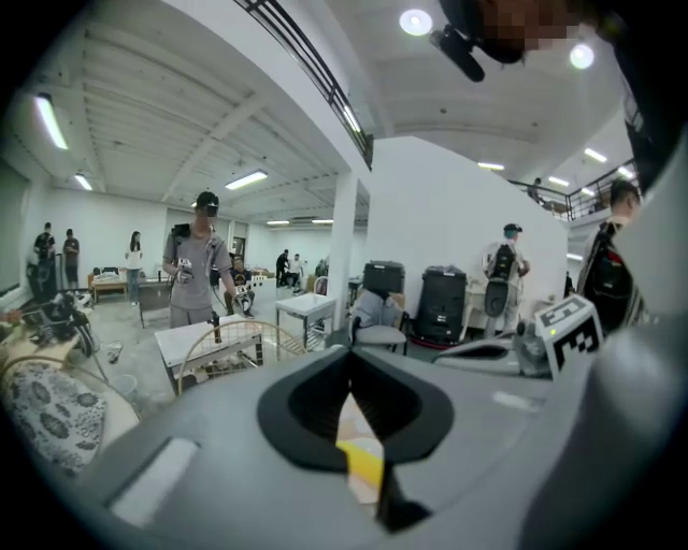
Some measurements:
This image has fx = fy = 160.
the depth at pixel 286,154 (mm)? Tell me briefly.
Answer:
Seen from the camera, pixel 286,154 lies at a depth of 2120 mm.
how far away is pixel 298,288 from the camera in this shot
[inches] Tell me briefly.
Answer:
From the lens, pixel 298,288 is about 238.1 in away.
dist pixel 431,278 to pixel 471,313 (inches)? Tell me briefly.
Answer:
Measured in 3D, the distance from pixel 431,278 to pixel 471,313 is 45.6 in.
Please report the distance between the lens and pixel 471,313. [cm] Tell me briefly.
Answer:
From where the picture was taken, pixel 471,313 is about 221.0 cm away.
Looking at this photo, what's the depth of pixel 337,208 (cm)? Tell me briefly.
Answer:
The estimated depth of pixel 337,208 from the camera is 228.3 cm.
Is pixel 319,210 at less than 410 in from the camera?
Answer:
Yes
